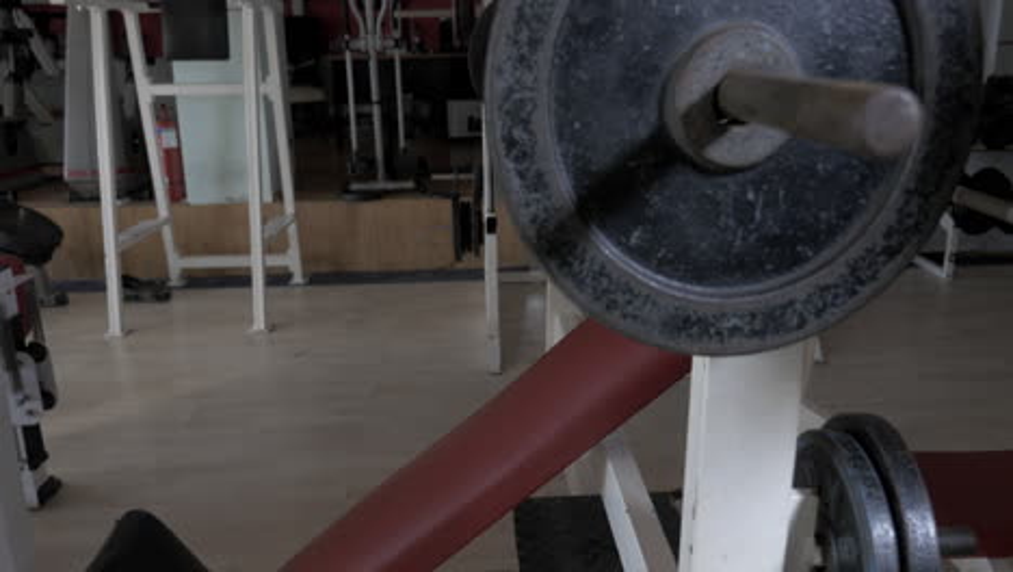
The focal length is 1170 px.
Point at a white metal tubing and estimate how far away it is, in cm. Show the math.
Location: (104, 170)
Edge pixels: (96, 9), (117, 334)
Apparent size = √((117 - 96)² + (334 - 9)²) = 326 px
Real size ≈ 130.0 cm
Distance from the camera = focal length × real size / apparent size = 1170 × 130.0 / 326 = 466.6 cm
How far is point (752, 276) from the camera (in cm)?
209.3
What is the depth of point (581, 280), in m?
2.049
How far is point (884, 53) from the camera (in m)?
2.076
